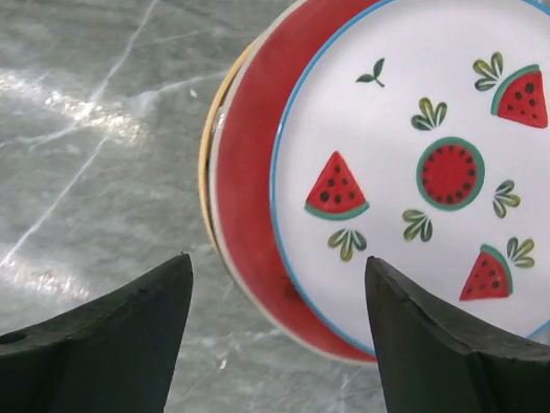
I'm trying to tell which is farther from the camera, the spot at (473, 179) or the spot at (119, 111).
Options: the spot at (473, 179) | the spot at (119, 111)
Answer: the spot at (119, 111)
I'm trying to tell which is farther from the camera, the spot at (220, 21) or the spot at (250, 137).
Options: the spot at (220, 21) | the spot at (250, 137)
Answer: the spot at (220, 21)
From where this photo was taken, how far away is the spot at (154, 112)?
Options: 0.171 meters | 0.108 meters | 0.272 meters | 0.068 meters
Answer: 0.272 meters
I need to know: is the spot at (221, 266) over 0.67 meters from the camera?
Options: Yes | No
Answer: No
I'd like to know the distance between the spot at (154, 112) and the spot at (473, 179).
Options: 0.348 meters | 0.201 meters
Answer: 0.201 meters
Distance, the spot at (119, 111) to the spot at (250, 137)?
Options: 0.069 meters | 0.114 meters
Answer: 0.114 meters
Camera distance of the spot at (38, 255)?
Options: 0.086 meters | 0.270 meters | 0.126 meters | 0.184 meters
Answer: 0.270 meters
